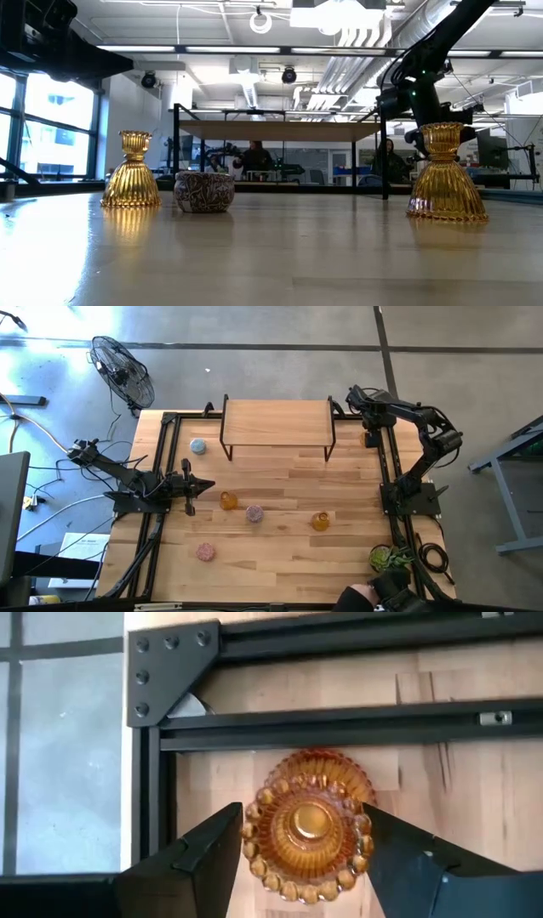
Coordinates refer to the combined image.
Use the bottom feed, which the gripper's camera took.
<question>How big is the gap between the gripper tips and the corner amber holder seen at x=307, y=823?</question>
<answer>0.012 meters</answer>
